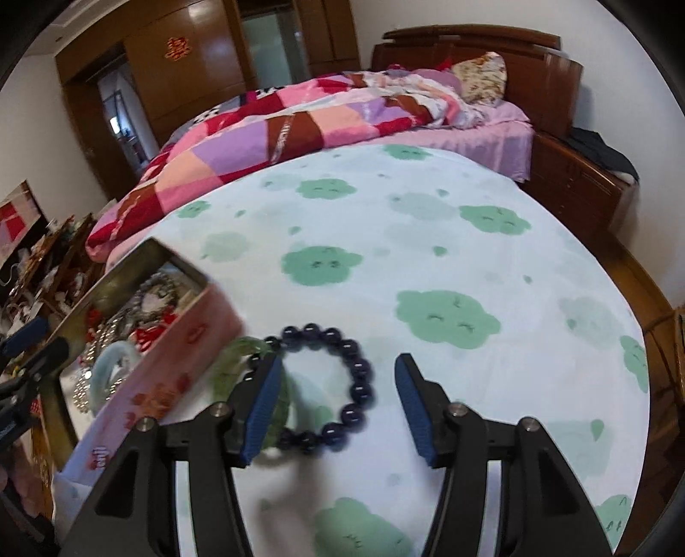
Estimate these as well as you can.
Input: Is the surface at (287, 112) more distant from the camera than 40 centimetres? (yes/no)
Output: yes
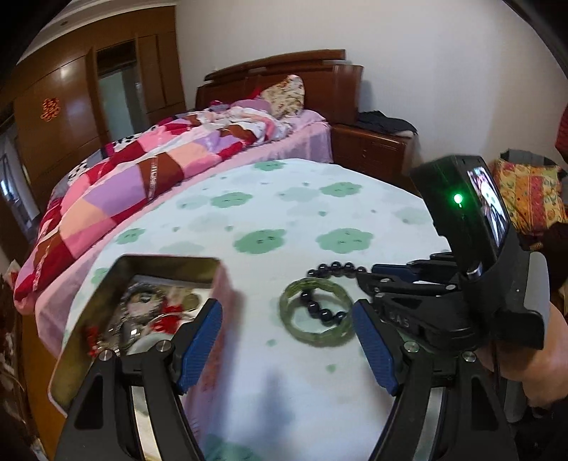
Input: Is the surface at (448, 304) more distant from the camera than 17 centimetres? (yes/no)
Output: no
